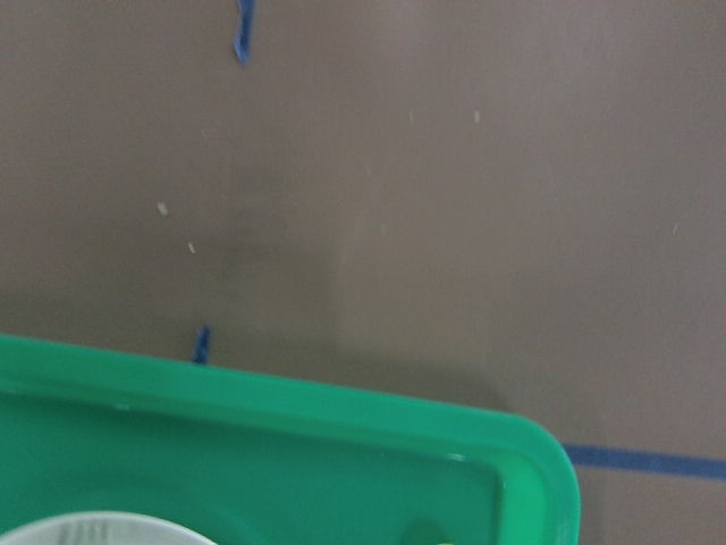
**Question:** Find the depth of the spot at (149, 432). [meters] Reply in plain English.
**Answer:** The camera is 0.240 meters from the spot at (149, 432).

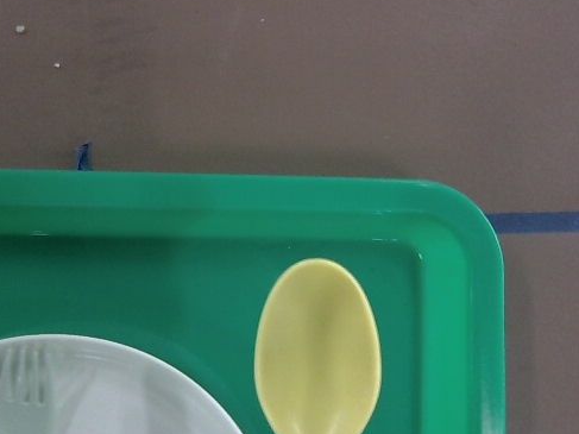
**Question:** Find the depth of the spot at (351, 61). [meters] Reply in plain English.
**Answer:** The camera is 0.259 meters from the spot at (351, 61).

